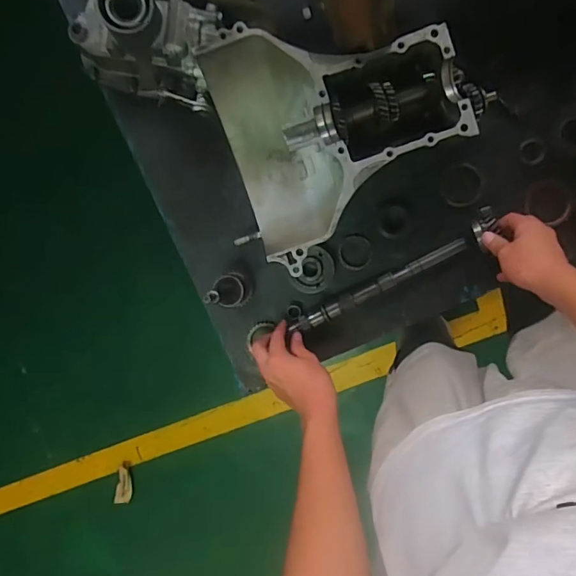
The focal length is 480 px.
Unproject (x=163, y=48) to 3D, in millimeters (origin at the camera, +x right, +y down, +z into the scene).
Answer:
(-154, -297, 609)

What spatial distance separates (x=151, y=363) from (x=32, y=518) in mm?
732

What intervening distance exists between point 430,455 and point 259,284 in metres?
0.373

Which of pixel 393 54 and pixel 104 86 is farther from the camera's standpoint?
pixel 104 86

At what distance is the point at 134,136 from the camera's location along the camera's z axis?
73.2 centimetres

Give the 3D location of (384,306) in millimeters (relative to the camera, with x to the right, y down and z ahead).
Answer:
(147, 28, 715)

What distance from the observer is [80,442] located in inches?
68.73

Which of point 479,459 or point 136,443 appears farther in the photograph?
point 136,443

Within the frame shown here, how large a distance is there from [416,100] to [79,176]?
139.6 cm

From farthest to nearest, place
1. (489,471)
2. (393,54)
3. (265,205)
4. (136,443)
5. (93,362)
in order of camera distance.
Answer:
(93,362), (136,443), (265,205), (393,54), (489,471)

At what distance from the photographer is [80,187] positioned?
1710 mm

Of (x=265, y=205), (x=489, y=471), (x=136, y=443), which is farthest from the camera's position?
(x=136, y=443)

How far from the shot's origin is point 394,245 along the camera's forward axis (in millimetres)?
690

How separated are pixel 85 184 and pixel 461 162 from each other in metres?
1.436

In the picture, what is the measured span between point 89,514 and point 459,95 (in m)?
1.847

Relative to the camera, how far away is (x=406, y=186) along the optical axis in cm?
66.4

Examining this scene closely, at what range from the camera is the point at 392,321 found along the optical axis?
2.362 ft

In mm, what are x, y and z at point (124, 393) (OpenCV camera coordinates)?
(-607, 393, 1805)

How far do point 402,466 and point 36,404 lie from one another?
1577 mm

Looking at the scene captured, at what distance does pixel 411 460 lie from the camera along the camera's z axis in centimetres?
47.0

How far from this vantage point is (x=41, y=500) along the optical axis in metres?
1.727

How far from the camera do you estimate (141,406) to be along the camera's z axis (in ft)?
6.021

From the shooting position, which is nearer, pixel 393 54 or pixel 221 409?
pixel 393 54
